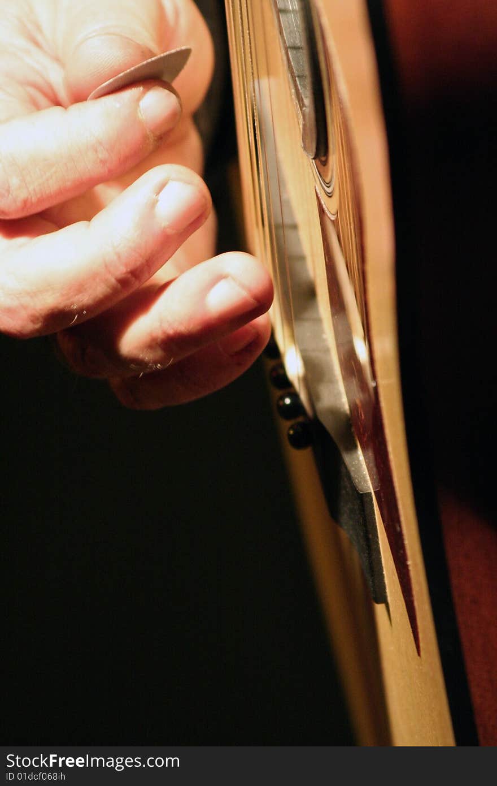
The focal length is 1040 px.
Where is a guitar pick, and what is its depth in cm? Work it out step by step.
Pixel: (147, 72)
Opposite edges: (88, 96), (191, 52)
Apparent size = √((191 - 88)² + (96 - 52)²) = 112 px
True size ≈ 2.5 cm
Distance from the camera = focal length × true size / apparent size = 1040 × 2.5 / 112 = 23.2 cm
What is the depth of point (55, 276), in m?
0.245
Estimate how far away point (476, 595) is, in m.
0.170
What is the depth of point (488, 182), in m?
0.156
